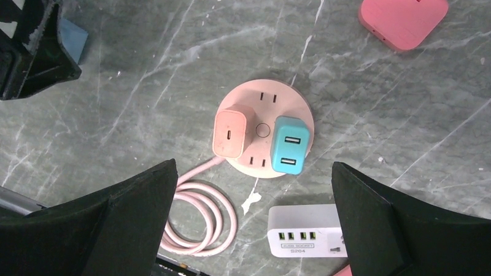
Q: To carry the orange plug over to the pink charger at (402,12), should the arm head toward the right side of the frame?
A: Yes
Q: If the picture loses rows of pixels from its bottom, does the pink charger outlast the orange plug?
A: Yes
Q: A vertical partition drawn in the image halfway between the blue charger block at (291,135) and the pink charger splits the picture in two. Which part holds the blue charger block at (291,135): left or right?
A: Left
